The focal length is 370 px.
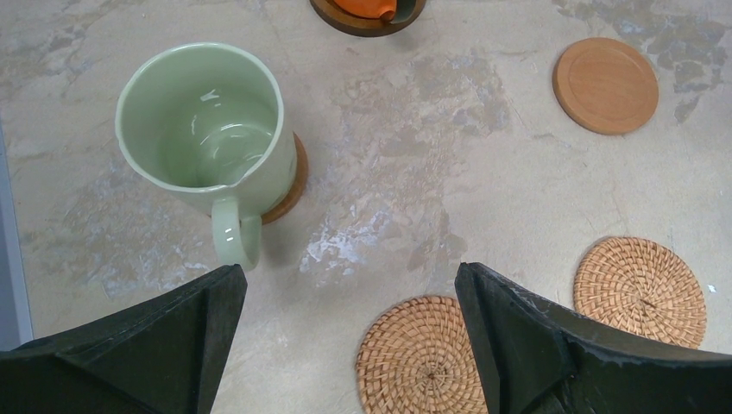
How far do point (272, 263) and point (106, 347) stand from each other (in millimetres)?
201

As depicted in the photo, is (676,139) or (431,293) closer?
(431,293)

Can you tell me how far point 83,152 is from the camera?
284 mm

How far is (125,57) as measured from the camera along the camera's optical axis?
30.4cm

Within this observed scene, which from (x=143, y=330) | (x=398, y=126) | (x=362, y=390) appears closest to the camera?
(x=143, y=330)

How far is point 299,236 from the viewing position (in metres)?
0.277

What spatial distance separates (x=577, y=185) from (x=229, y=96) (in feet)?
0.887

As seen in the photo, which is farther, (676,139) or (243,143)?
(676,139)

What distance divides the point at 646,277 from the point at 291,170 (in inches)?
10.83

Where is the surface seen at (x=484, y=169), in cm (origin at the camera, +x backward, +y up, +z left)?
(-29.6, 3.3, -9.0)

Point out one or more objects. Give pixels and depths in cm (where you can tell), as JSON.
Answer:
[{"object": "green cup", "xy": [203, 129], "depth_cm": 25.9}, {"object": "brown coaster", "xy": [299, 178]}]

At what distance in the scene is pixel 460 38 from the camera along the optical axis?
323 mm

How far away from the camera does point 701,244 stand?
0.291 metres

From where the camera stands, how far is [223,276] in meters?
0.128

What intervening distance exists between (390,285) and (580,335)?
0.201m

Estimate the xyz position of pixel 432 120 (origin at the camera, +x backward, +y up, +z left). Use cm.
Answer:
(-30.4, 7.4, -4.9)

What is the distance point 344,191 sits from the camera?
28.7 centimetres

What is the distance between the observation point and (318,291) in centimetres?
26.9
